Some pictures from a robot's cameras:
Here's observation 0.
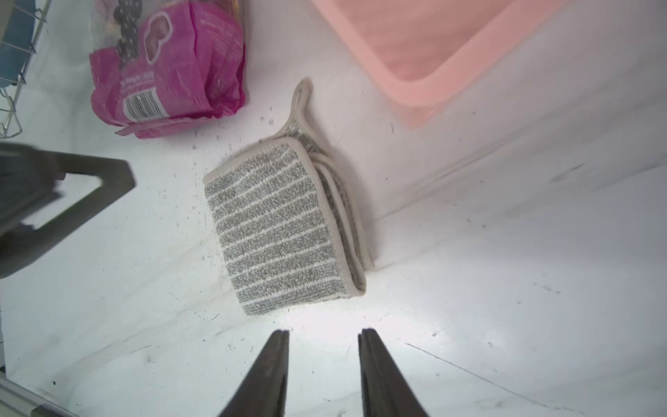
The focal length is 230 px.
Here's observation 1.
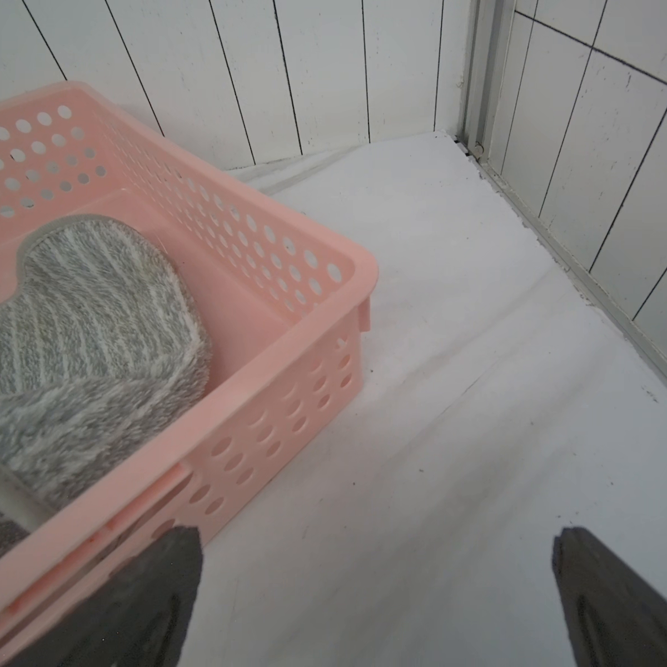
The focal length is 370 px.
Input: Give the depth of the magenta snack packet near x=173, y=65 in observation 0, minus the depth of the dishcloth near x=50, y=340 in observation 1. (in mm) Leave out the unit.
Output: -57
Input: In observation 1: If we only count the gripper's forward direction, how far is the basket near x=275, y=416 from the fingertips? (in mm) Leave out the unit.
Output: 56
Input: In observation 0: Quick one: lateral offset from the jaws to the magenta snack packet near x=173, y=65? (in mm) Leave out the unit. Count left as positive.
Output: +114
